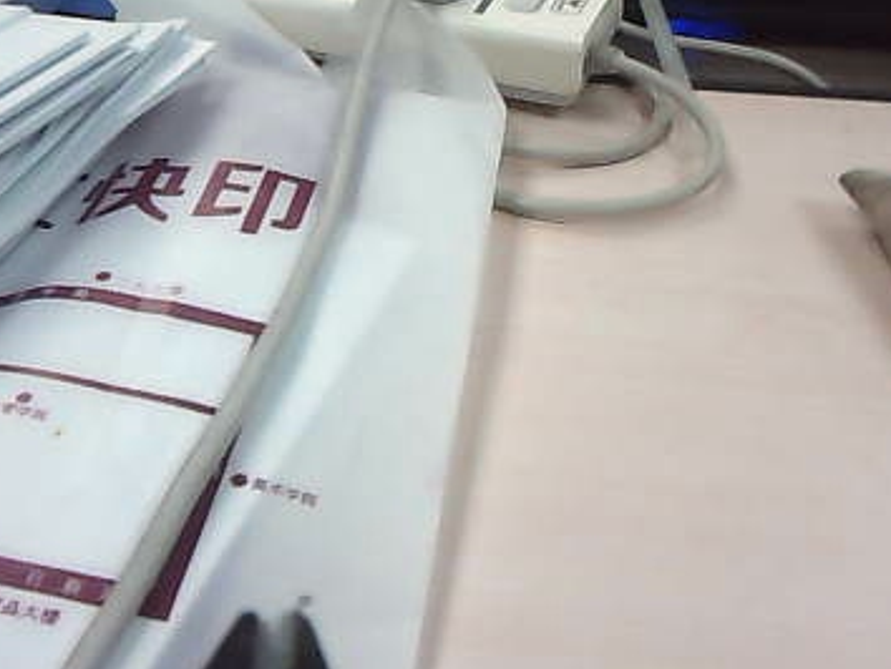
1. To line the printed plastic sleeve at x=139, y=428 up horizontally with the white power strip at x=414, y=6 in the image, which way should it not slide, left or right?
left
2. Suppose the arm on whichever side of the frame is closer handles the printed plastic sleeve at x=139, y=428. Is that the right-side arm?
no
